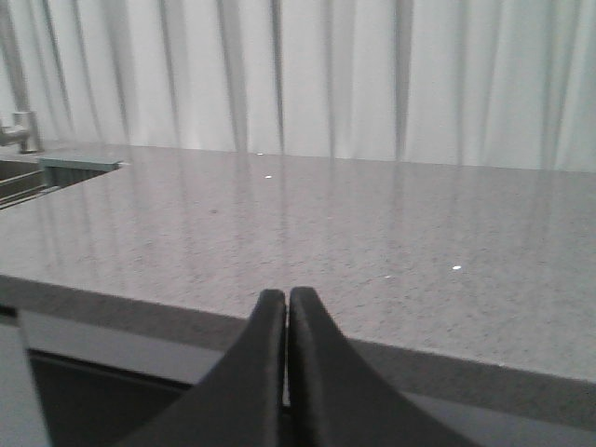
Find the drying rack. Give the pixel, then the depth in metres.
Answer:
(80,163), 1.011 metres

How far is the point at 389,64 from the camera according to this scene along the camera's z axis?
0.89 m

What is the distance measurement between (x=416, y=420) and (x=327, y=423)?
0.01 metres

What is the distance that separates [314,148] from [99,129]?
0.57m

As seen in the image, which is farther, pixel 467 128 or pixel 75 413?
pixel 467 128

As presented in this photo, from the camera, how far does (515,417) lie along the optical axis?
0.33 meters

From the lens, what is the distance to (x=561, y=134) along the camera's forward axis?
2.711 ft

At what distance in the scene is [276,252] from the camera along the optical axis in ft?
1.74

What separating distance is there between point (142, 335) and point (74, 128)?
91.9 cm

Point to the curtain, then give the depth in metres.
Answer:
(373,74), 0.907 metres

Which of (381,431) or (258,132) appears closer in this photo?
(381,431)

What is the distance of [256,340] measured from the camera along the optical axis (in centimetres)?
8.9

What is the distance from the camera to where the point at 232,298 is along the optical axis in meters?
0.43

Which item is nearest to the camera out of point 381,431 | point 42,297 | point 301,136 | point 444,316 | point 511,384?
point 381,431

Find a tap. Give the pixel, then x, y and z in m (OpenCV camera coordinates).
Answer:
[23, 131], at (-0.586, -0.159, 1.048)

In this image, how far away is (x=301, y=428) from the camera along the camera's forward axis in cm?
8.0

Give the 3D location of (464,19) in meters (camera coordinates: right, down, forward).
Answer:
(0.324, -0.329, 0.830)

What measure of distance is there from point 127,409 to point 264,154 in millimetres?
665

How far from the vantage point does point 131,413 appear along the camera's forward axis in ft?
1.60

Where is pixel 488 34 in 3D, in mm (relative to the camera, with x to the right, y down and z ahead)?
(365, -299, 824)
